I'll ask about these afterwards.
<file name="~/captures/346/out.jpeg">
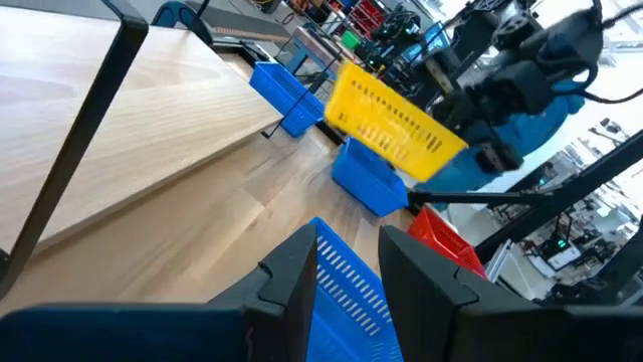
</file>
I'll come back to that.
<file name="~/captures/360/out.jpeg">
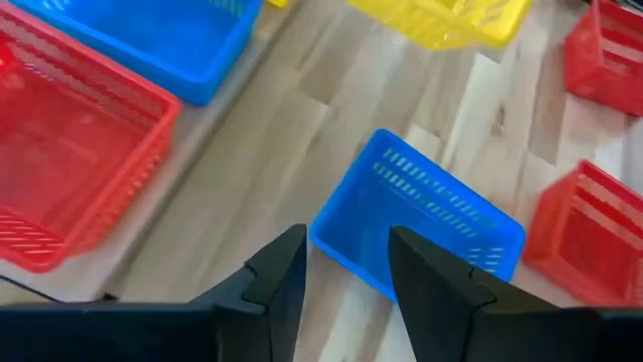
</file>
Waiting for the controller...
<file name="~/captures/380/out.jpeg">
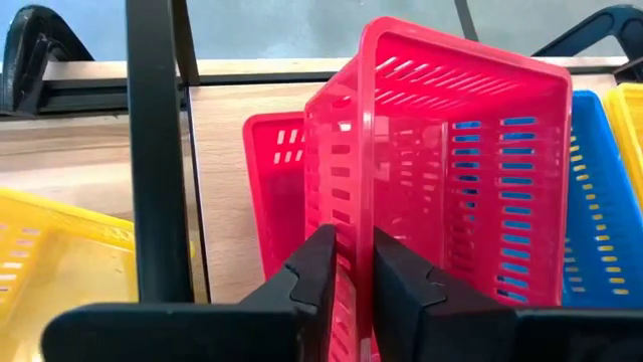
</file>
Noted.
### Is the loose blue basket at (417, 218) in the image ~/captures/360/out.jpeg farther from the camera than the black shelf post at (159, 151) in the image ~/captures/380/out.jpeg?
yes

